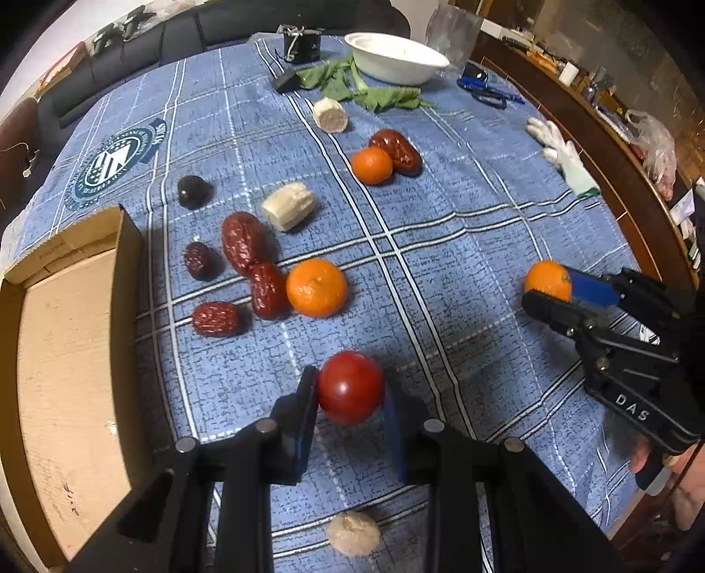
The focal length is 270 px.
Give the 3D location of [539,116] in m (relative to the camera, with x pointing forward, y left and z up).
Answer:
(0.309, -0.346, 0.339)

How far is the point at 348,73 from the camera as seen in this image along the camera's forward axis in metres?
0.267

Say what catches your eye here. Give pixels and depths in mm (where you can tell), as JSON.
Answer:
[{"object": "white bowl", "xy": [397, 57]}, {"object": "cardboard box", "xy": [66, 353]}, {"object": "dark plum", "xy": [192, 191], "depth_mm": 162}, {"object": "red tomato", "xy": [350, 387], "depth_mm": 101}, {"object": "white glove", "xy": [564, 157]}]

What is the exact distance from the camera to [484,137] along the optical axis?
24.8 centimetres

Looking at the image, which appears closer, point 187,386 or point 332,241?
point 187,386

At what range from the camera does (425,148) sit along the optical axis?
0.713ft

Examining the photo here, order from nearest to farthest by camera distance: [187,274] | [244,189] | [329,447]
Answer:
[329,447]
[187,274]
[244,189]

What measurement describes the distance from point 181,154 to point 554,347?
370mm

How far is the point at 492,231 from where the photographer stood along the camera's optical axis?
0.649ft

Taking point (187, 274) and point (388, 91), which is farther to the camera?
point (388, 91)

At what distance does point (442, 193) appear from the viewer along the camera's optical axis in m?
0.199

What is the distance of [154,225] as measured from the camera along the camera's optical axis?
0.542ft

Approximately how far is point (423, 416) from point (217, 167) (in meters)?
0.229

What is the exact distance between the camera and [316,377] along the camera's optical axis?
111 millimetres

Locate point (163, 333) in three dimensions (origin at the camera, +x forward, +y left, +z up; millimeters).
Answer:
(140, 115, -18)

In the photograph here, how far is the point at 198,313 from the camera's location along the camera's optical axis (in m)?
0.132

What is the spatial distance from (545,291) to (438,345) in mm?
76

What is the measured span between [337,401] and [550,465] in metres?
0.179
